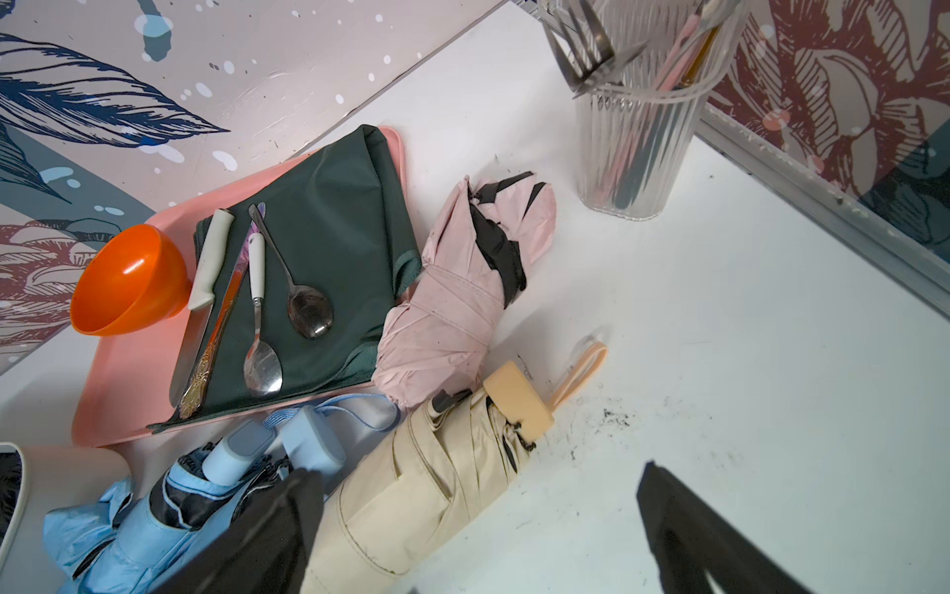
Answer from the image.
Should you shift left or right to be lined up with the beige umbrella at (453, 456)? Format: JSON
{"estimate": "left"}

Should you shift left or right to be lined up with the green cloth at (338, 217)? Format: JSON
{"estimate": "left"}

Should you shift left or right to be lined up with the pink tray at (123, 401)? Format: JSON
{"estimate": "left"}

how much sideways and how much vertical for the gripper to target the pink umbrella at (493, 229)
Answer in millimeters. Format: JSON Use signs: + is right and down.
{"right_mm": 9, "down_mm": -23}

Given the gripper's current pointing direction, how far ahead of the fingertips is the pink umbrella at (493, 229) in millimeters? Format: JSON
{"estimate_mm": 158}

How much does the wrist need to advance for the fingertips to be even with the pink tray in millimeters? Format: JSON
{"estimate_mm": 197}

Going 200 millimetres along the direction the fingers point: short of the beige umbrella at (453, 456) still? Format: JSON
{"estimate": false}

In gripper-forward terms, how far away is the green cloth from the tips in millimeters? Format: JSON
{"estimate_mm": 270}

